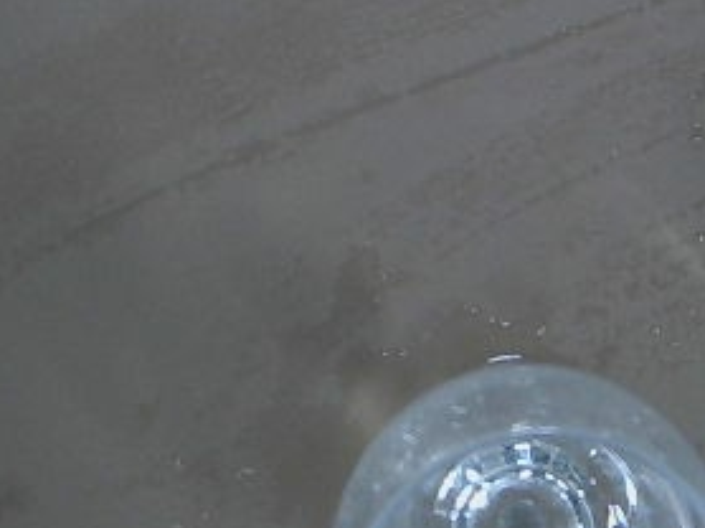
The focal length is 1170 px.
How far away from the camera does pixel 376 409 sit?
0.372 metres

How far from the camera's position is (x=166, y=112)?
385mm

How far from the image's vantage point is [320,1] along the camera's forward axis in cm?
38.1

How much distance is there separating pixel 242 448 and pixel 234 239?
0.065m

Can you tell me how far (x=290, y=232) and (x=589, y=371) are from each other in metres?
0.104

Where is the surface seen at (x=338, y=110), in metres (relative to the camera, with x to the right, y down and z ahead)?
(-0.005, -0.050, 0.378)

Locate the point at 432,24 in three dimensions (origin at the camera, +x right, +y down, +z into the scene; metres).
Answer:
(0.026, -0.078, 0.376)

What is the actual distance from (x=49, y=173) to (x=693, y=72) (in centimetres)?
21.0

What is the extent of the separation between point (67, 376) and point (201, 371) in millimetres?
42

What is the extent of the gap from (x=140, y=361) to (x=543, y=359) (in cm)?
12.7

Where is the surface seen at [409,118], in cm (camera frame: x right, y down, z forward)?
(1.8, -4.7, 37.6)

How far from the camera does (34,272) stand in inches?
15.22

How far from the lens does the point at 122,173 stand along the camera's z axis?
0.385 m

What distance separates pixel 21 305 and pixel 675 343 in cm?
20.7

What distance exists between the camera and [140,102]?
38.6 cm

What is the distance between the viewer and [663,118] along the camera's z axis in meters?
0.367

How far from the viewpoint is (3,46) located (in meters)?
0.391

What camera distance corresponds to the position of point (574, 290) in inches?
14.47
